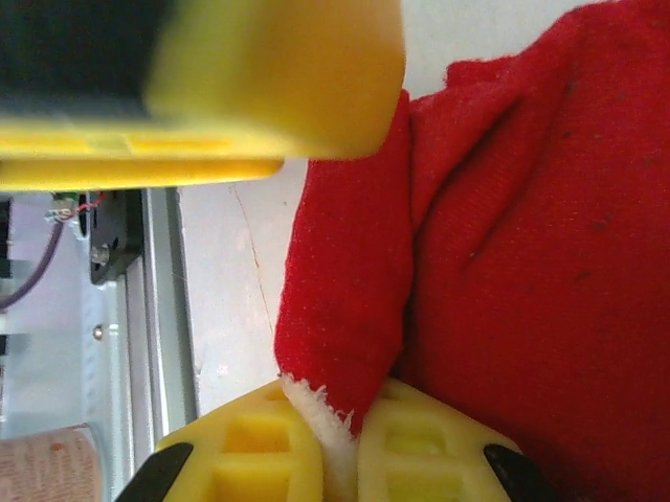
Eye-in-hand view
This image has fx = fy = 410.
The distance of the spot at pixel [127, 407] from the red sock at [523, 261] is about 224 mm.
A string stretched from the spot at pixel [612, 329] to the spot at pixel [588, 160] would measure 28 mm.
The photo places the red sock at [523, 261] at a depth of 75 mm.
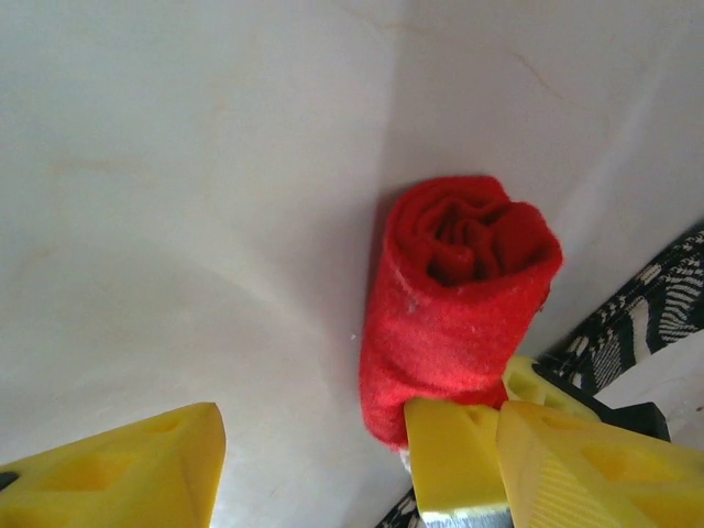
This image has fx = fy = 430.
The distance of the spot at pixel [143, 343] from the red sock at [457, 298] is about 74 mm.
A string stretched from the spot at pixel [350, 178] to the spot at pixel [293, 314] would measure 40 mm.
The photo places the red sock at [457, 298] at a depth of 103 mm.
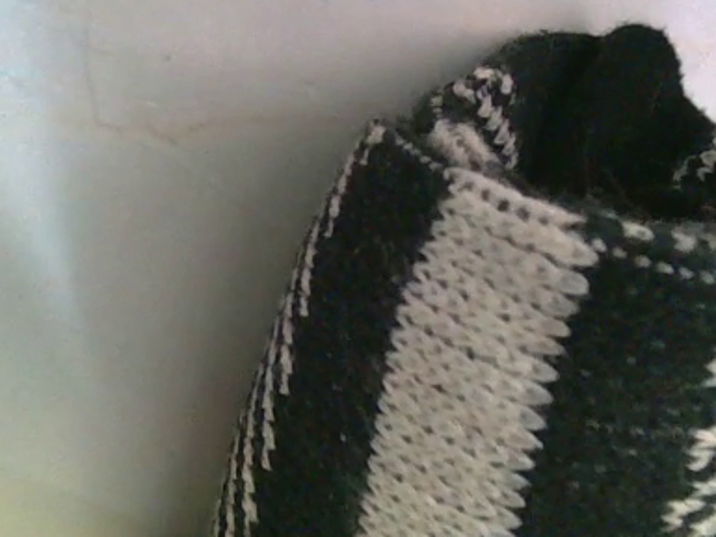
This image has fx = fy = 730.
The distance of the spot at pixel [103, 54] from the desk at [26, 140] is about 9 mm.
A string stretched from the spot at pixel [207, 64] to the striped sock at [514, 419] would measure 41 mm.
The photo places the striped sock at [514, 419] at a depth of 55 mm.
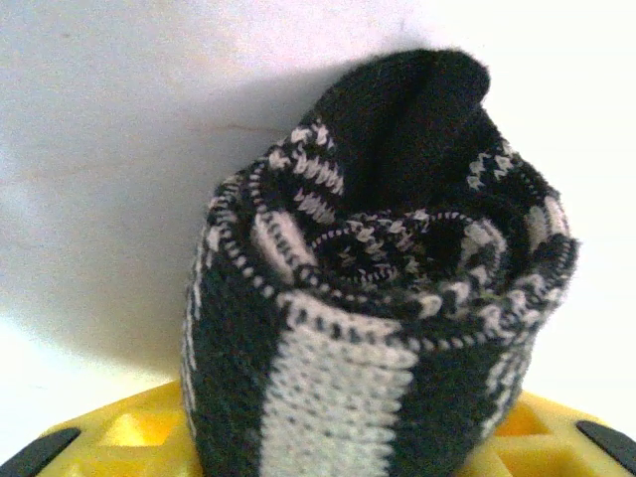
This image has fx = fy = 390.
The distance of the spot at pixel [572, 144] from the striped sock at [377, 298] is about 70 mm.
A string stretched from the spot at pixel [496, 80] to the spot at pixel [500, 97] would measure 4 mm.
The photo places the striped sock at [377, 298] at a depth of 39 mm.
